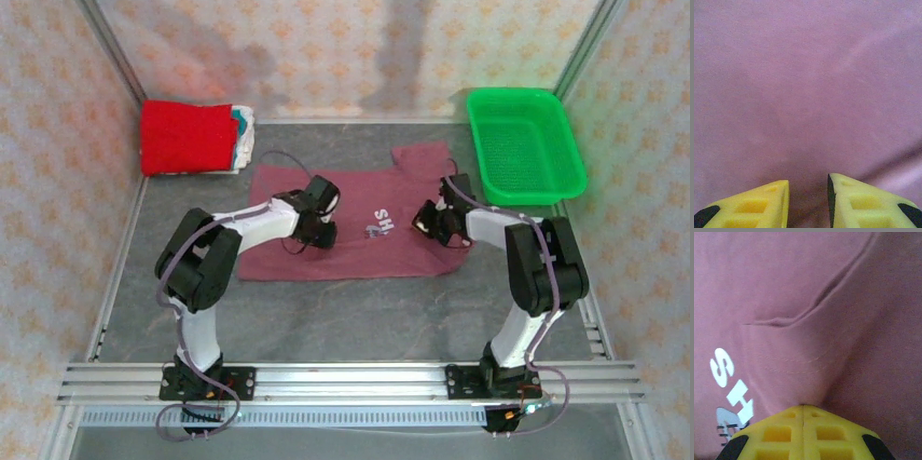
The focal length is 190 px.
1. How far back from the lens is the white lettering at pixel (738, 392)?
Around 5.9 in
2. How far back from the lens is point (876, 364)?
Around 3.2 in
3. How far back from the lens is point (770, 316)?
Around 4.4 in
